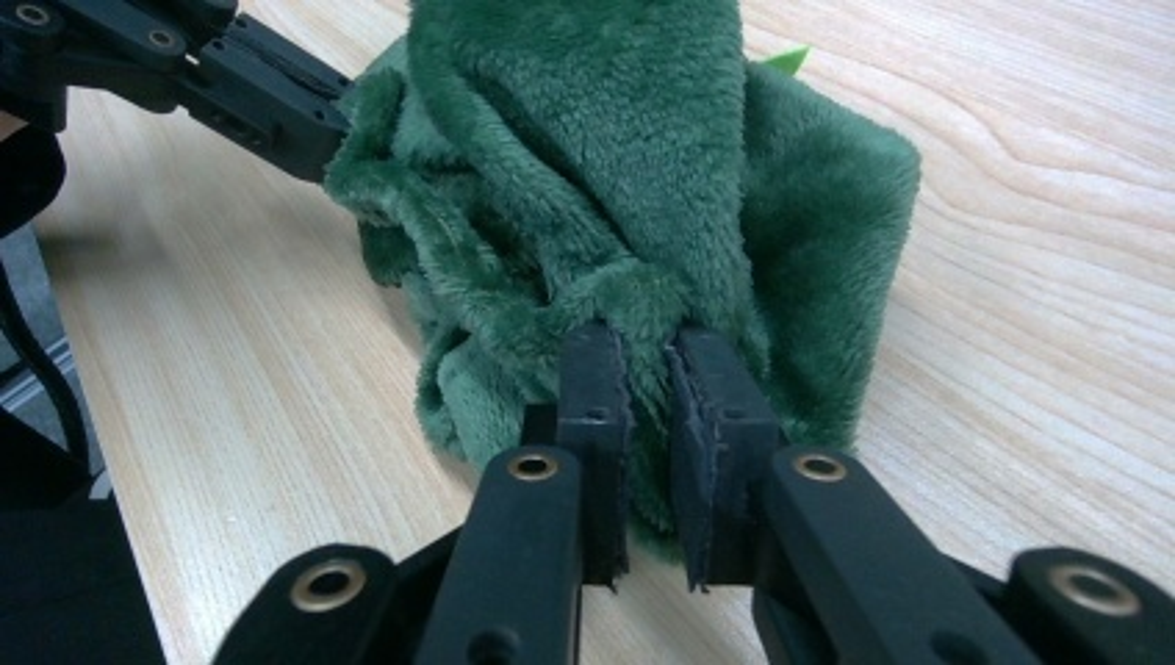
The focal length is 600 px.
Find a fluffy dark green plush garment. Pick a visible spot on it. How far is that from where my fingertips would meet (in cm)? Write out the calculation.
Where the fingertips would meet: at (634, 367), depth ~ 11.2 cm
Fluffy dark green plush garment: at (594, 173), depth ~ 10.1 cm
Ahead = object depth - fingertip depth = 10.1 - 11.2 = -1.1 cm
Right of the fingertips ~ -0.7 cm
Down from the fingertips ~ -3.3 cm
Distance = sqrt(ahead**2 + right**2 + down**2) = sqrt((-1.1)**2 + (-0.7)**2 + (-3.3)**2) = 3.5 cm
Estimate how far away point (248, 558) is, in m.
0.15
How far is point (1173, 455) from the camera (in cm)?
12.0
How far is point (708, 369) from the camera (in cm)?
8.5
